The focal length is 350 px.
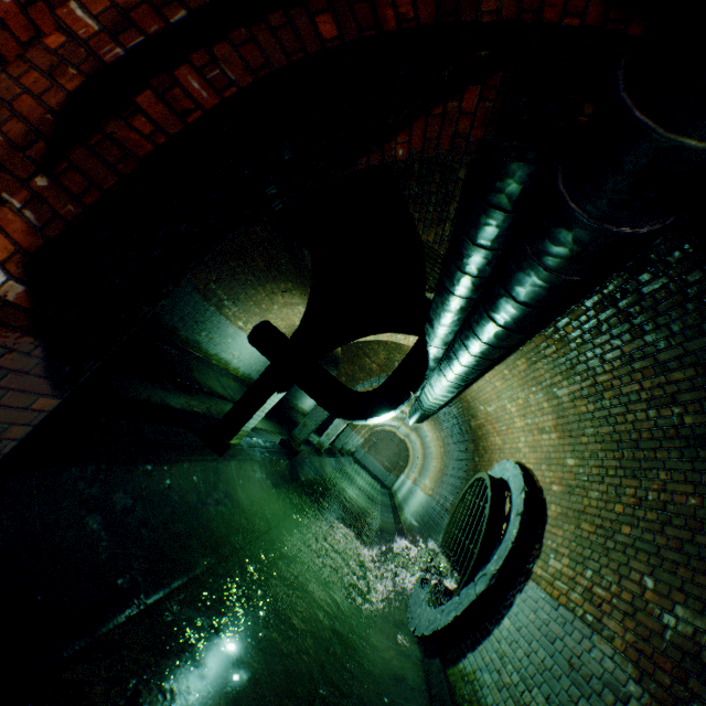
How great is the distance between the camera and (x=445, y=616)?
5.16 m

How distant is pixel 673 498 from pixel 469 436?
23.9ft

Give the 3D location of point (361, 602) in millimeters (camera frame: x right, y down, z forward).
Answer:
(146, 4399, 6215)

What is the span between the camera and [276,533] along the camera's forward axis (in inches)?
253

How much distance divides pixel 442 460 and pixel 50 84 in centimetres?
1525

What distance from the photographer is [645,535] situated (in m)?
3.24

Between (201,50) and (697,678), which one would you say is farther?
(697,678)

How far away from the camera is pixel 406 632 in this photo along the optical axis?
19.1ft

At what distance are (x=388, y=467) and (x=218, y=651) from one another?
32.7 meters

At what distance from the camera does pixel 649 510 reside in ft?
10.8

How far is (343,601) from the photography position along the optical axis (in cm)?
577

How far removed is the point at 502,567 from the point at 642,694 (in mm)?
2382

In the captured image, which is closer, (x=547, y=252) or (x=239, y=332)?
(x=547, y=252)

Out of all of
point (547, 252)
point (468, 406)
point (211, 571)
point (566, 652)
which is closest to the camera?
point (547, 252)

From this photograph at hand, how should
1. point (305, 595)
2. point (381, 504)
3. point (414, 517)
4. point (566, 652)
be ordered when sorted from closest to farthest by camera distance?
point (566, 652) < point (305, 595) < point (414, 517) < point (381, 504)

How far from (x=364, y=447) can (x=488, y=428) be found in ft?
90.1

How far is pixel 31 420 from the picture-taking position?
1.80 metres

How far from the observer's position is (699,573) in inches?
103

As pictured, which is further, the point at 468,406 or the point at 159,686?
the point at 468,406

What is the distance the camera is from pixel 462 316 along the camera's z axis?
15.0 feet

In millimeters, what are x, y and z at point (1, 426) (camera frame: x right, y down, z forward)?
(-1682, 351, 1689)

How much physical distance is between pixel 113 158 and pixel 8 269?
591 millimetres

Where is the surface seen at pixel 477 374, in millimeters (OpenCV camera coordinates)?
(1766, 306, 5023)
